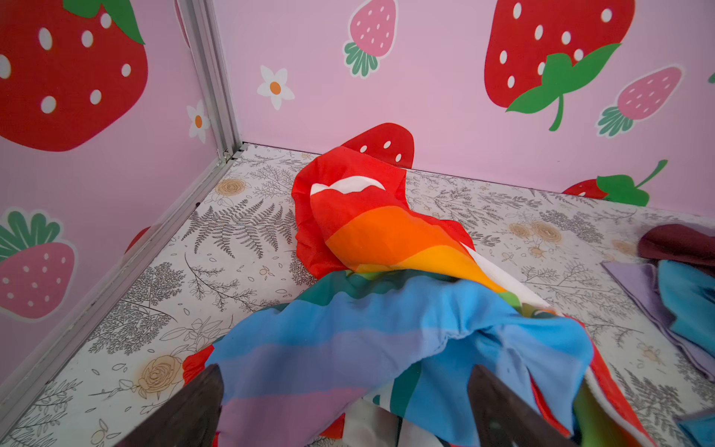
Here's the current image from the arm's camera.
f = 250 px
The real-world distance between pixel (589, 112) and pixel (573, 323) is approximately 42.1 cm.
Between pixel (573, 323) and pixel (541, 233), the one more in the foreground is pixel (573, 323).
Along the camera's viewing axis, pixel (589, 112) is 37.8 cm out.
Relative to the camera, pixel (341, 186) sits at a depth of 20.1 cm.
Pixel (259, 417) has a depth from the camera of 16.1 cm.
Looking through the camera, pixel (111, 400) is about 18.0 cm away.
The direct distance between pixel (528, 158) and pixel (111, 400) works out to 59.2 cm.
The depth of pixel (528, 158) is 43.2 cm.
